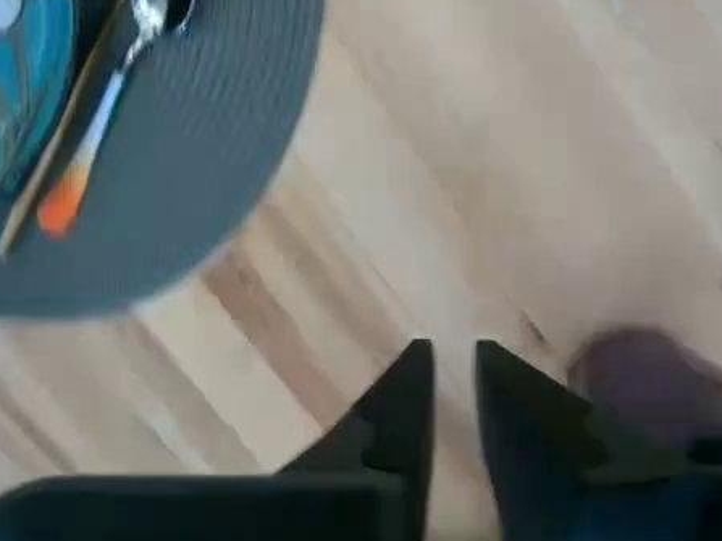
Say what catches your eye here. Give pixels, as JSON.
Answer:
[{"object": "purple cup", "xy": [654, 380]}]

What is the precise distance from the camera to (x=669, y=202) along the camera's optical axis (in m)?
0.224

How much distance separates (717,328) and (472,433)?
130 mm

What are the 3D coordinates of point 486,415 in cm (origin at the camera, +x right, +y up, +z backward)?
(2.3, -2.6, -9.2)

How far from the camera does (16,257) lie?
30.7cm

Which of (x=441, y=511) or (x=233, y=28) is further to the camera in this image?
(x=441, y=511)

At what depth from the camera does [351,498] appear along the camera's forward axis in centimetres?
3.4

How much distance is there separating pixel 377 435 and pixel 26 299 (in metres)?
0.311

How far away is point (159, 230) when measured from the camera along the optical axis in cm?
28.4

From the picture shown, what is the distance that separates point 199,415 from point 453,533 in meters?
0.158

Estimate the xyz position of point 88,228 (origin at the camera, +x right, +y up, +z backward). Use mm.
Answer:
(-145, 22, -293)

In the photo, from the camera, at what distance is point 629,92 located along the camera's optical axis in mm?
219

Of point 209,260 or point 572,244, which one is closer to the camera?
point 572,244

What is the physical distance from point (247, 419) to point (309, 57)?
0.193 m

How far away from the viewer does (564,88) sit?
8.84 inches

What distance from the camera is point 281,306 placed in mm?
279

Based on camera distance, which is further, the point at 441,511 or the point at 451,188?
the point at 441,511

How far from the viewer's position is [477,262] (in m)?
0.250
